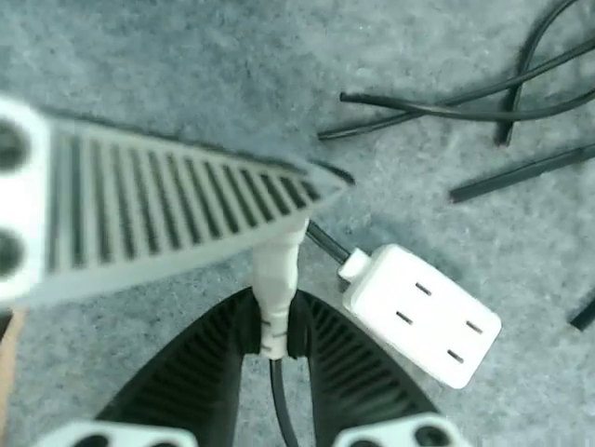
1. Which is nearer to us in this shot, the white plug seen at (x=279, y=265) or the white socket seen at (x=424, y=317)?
white plug
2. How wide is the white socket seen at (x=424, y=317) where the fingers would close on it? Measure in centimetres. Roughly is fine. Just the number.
3
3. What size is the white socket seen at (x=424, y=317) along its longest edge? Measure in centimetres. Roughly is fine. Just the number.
5
